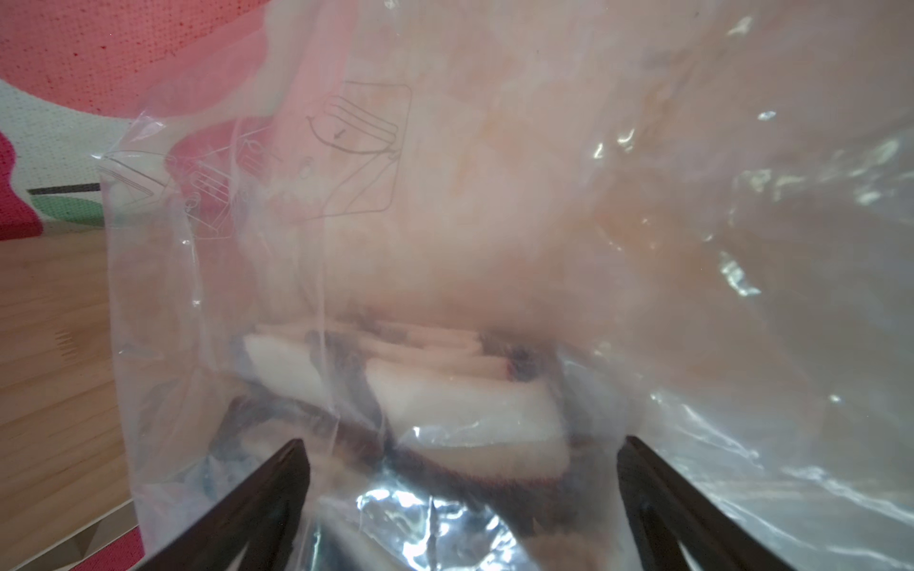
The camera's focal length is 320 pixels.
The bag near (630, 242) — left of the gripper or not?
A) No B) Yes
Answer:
A)
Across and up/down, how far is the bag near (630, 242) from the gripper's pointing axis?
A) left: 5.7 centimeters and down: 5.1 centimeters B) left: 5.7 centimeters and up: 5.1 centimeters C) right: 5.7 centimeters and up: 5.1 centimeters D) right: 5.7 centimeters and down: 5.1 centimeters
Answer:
C)
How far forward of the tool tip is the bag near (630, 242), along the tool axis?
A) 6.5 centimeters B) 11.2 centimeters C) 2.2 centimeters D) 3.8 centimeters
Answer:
D)
